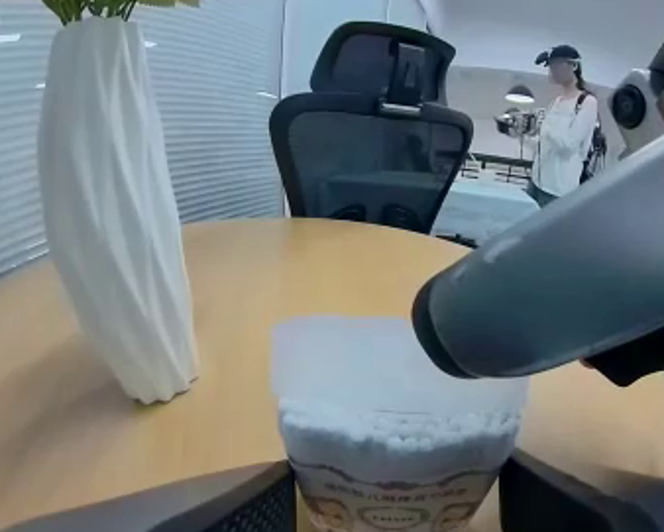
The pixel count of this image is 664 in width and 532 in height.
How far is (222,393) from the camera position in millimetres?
181

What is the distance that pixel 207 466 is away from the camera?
0.130 m

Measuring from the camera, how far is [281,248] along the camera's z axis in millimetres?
478

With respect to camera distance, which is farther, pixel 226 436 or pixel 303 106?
pixel 303 106

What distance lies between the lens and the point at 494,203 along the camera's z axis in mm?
1186

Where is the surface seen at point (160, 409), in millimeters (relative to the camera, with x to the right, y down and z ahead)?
(-112, 85, 168)

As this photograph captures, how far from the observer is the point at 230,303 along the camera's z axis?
300 millimetres

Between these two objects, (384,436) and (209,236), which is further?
(209,236)

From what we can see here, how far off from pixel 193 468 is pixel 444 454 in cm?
13.3

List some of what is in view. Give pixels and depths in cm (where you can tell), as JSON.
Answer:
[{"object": "cotton swab container", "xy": [393, 472]}, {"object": "office chair", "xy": [386, 132], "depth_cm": 66.5}, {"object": "translucent lid", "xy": [358, 364]}, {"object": "vase", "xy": [122, 216]}]

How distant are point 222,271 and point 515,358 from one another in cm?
38.9

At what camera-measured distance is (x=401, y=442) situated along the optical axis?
0.061 meters

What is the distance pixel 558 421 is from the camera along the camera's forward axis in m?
0.130

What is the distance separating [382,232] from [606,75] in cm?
466.3

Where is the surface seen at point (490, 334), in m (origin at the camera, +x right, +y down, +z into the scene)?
(0.025, 0.011, 0.041)

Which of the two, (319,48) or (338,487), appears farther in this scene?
(319,48)

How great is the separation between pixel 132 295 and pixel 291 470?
4.79 inches

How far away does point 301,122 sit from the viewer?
63.1 cm
